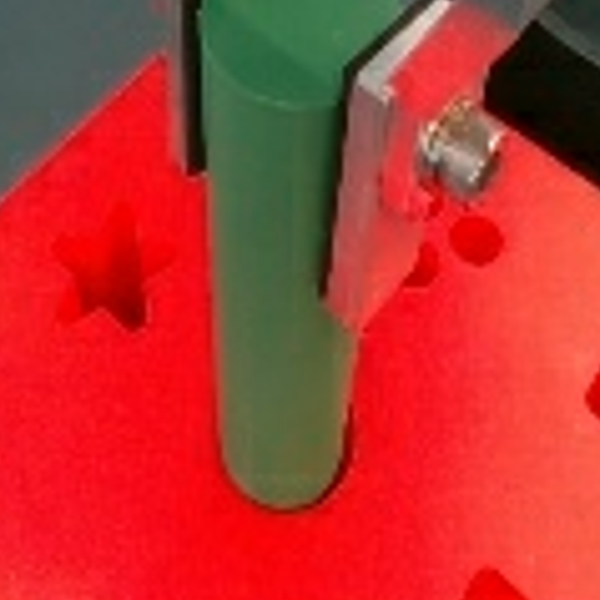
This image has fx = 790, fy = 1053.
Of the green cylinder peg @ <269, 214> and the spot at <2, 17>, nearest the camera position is the green cylinder peg @ <269, 214>.
